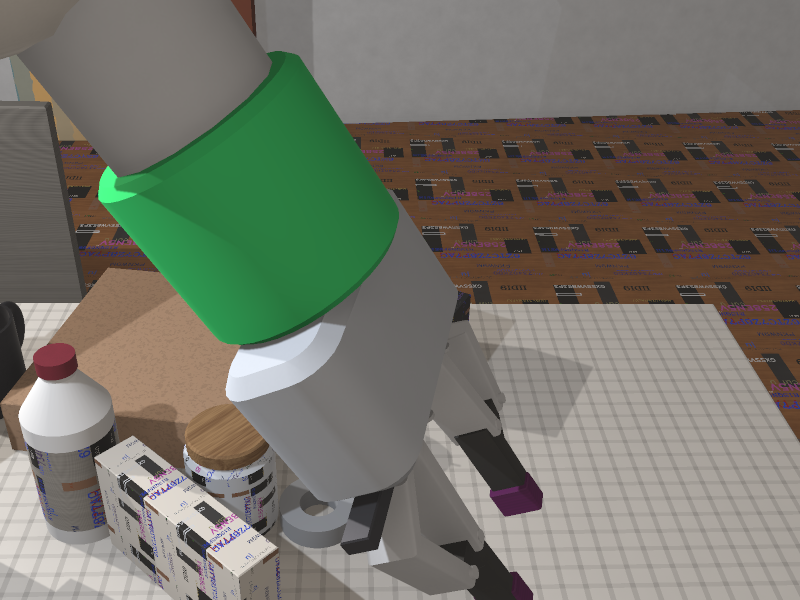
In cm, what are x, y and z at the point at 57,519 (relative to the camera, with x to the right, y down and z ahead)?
(-27.4, 17.6, 71.5)

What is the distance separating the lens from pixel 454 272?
2.368 metres

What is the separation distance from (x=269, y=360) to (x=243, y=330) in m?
0.013

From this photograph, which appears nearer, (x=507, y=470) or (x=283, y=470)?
(x=507, y=470)

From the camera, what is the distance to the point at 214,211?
237mm

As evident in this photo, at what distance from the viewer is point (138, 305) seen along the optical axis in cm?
92.8

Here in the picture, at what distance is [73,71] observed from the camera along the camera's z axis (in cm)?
22.6

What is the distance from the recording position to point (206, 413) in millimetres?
719

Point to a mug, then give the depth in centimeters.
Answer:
(10, 347), 83.8 centimeters

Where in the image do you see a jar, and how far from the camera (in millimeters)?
(233, 465), 682 millimeters

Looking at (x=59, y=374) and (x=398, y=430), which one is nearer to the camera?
(x=398, y=430)

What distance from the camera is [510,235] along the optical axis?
2553 mm

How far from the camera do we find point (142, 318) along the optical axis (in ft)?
2.979

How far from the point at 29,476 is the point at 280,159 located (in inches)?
25.87

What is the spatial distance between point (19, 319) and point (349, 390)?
2.474 feet

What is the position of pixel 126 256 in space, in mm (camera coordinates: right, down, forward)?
(-732, -116, 2388)

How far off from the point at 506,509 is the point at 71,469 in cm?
43.3

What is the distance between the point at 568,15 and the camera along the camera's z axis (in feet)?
10.346
